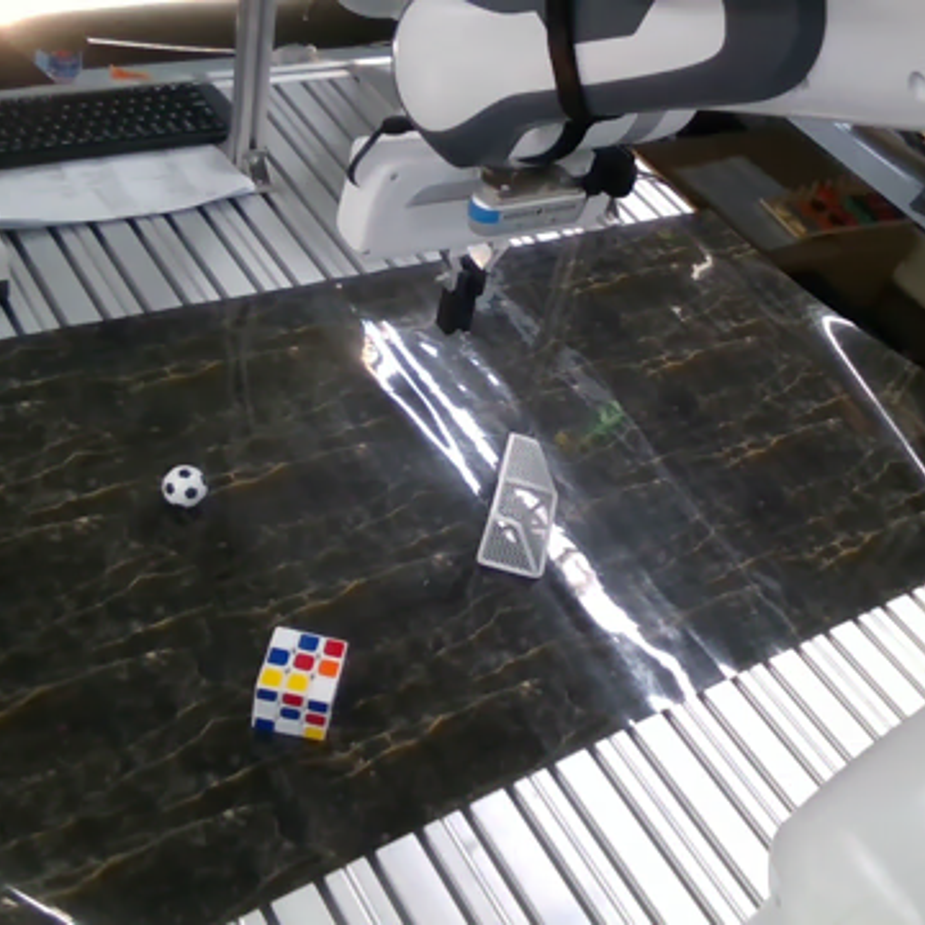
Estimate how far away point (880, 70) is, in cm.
44.6
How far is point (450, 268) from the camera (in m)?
0.823
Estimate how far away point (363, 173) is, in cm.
72.5
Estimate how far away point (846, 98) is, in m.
0.462
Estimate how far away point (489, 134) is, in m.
0.575
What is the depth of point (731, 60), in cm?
46.2
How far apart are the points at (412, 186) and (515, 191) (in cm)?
8.5
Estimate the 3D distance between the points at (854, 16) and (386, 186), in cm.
35.6
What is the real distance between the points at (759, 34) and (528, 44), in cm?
12.3
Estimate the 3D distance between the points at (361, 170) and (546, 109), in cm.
21.7
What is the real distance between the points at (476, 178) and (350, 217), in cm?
8.5
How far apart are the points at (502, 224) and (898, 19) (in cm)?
40.4
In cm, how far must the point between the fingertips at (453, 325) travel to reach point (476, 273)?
5.4
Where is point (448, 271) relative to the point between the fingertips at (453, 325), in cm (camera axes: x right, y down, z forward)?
0.0, -3.3, -4.5
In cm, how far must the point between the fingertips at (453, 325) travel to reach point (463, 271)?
5.8
